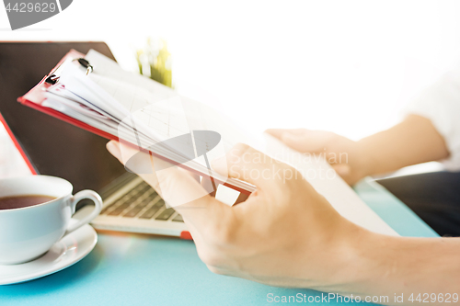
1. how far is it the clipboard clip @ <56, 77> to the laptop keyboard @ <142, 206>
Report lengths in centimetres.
19.6 centimetres
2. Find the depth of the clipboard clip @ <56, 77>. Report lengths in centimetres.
29.0 centimetres
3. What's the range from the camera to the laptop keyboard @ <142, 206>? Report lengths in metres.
0.437 metres
